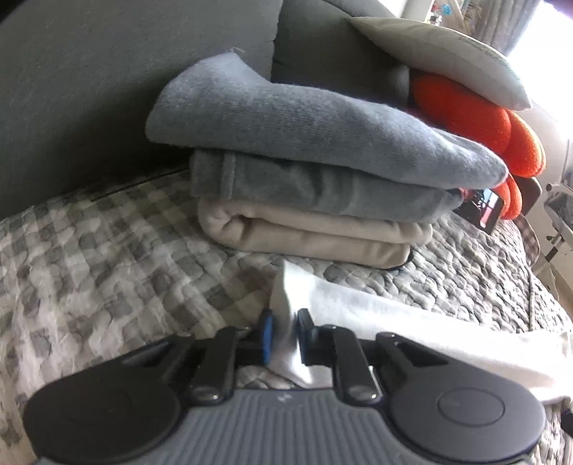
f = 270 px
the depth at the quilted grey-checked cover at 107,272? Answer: I'd say 16.1 cm.
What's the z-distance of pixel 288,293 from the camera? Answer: The depth is 16.0 cm.
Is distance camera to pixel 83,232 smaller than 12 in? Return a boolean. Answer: True
